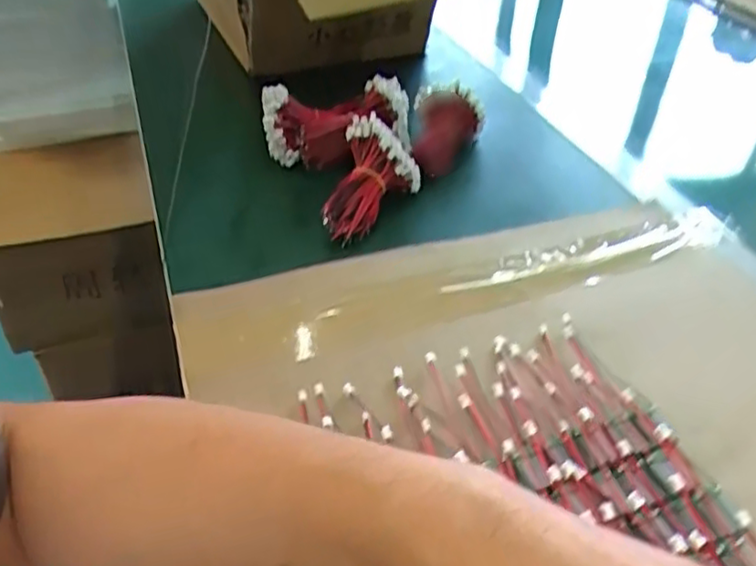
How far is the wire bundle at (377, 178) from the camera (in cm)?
54.1
